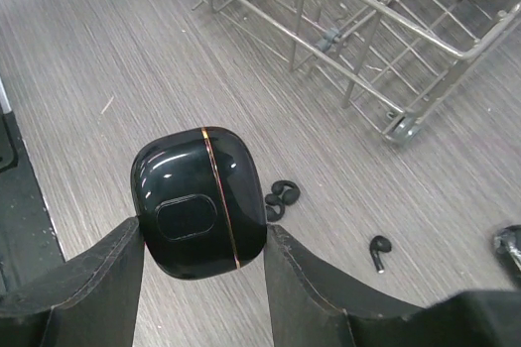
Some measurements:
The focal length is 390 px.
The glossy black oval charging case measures 4.2 cm across.
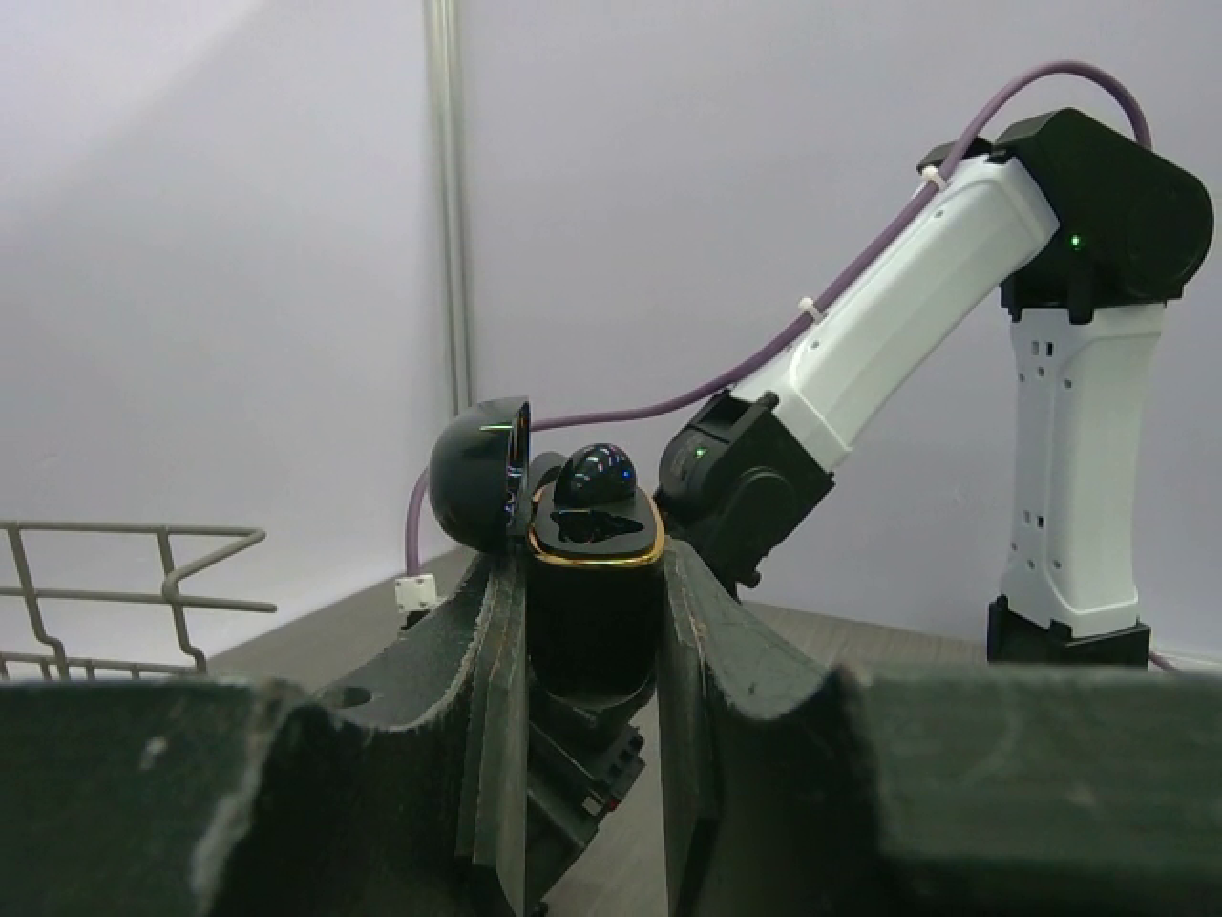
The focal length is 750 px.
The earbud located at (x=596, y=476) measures 1.4 cm across.
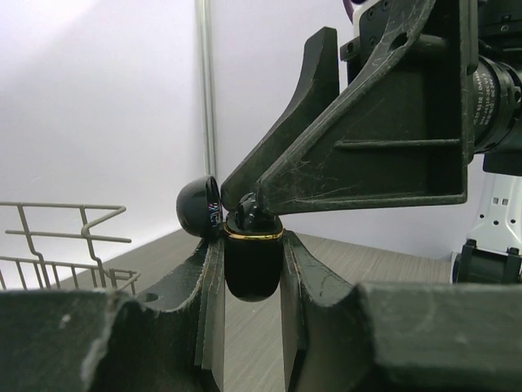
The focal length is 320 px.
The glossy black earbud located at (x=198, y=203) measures 1.6 cm across.
